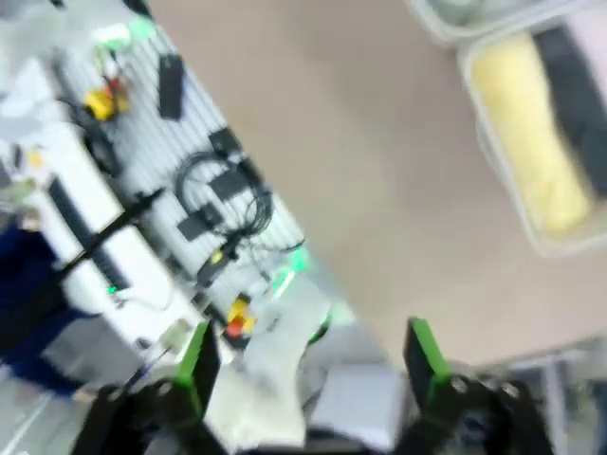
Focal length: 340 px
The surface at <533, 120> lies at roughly 24.8 cm from the camera.
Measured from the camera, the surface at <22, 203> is 97.2 cm away.
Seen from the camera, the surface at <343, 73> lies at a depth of 39.0 cm.
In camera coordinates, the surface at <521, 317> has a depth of 48.2 cm.
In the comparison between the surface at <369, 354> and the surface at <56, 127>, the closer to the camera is the surface at <56, 127>.
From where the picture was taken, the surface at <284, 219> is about 73.5 cm away.
